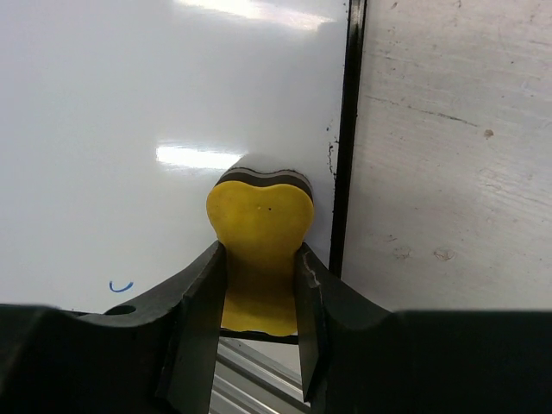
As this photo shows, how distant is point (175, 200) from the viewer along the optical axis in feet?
0.622

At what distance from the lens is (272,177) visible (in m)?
0.132

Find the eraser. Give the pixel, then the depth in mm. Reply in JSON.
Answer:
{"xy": [259, 228], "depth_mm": 128}

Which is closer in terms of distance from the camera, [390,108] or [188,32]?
[390,108]

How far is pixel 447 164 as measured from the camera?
4.77 inches

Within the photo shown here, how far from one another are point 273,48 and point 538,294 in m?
0.137

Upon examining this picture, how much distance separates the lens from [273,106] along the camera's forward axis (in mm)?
143

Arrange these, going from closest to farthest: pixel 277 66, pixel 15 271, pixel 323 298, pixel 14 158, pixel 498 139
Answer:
pixel 323 298
pixel 498 139
pixel 277 66
pixel 14 158
pixel 15 271

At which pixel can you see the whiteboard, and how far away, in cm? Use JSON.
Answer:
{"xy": [130, 103], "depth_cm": 17.8}

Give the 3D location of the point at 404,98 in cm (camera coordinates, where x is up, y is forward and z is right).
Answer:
(4.0, 12.0, 4.6)

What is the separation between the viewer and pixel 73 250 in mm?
259

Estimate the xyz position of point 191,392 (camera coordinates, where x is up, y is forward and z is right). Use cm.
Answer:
(-4.7, 8.8, -2.2)

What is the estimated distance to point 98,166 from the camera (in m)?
0.209

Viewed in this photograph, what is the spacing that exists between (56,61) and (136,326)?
0.660ft

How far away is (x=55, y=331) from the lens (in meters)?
0.040

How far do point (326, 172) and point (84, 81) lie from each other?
0.147m

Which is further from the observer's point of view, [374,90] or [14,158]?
[14,158]

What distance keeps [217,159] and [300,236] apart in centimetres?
6.3

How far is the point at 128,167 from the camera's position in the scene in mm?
197
